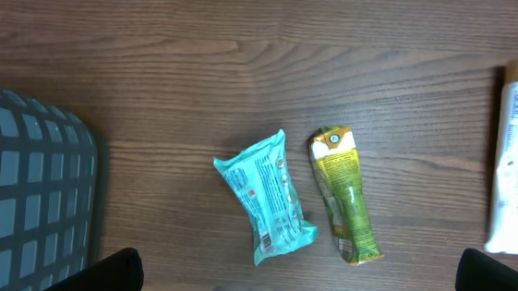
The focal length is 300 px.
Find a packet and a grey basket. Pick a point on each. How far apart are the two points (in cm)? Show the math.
Packet: at (254, 173), depth ≈ 31.6 cm
Grey basket: at (47, 146), depth ≈ 23.7 cm
Gap in the image plane ≈ 15.7 cm
Depth gap = 31.6 − 23.7 = 7.9 cm
Total distance = √(gap in the image plane² + depth gap²) = √(15.7² + 7.9²) = 17.6 cm
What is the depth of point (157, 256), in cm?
34.8
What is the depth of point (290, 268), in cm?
34.5
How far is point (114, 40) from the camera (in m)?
0.349
